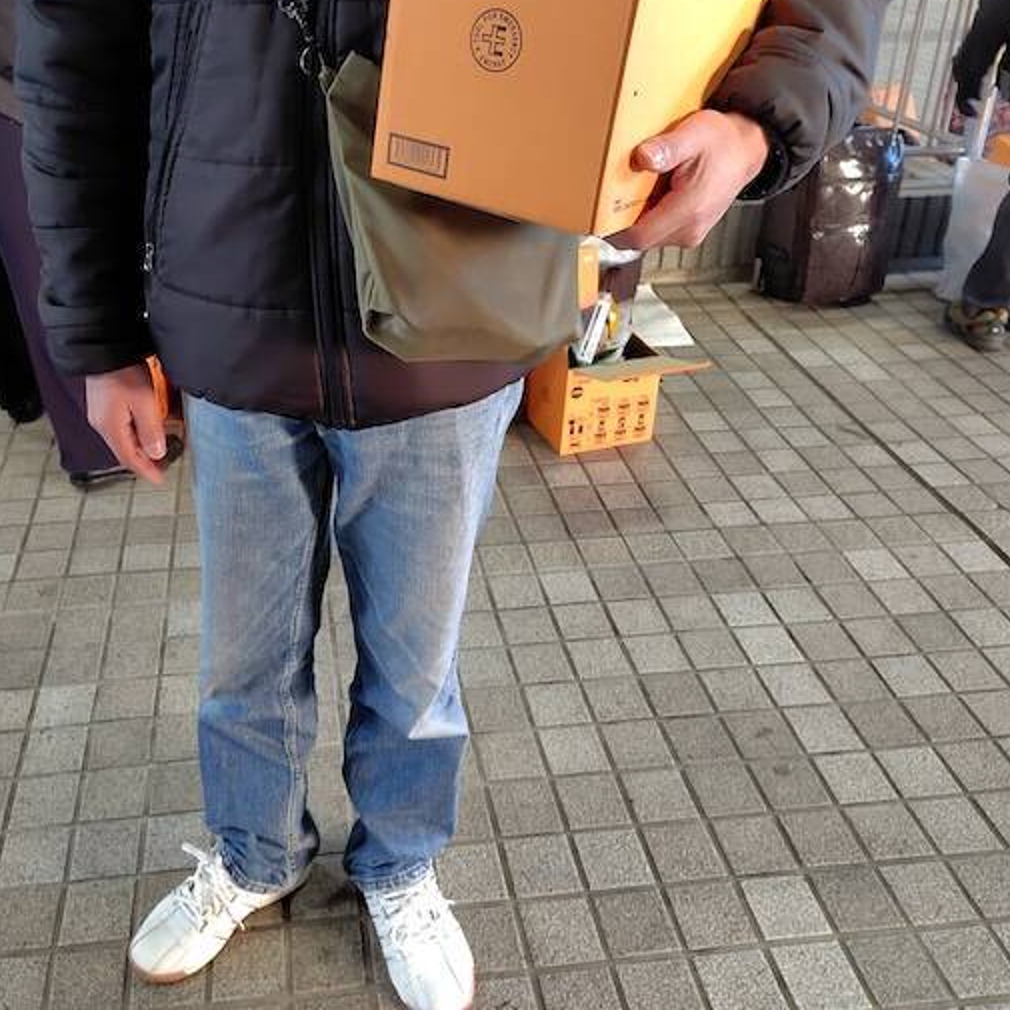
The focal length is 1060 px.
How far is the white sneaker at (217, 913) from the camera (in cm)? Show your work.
Opposite edges: (170, 983), (304, 866)
Real span across the view ≈ 23.4 cm
Apparent span = √((304 − 170)² + (983 − 866)²) = 178 px
Distance from the camera = focal length × real span ÷ apparent span = 1060 × 23.4 ÷ 178 = 139.3 cm
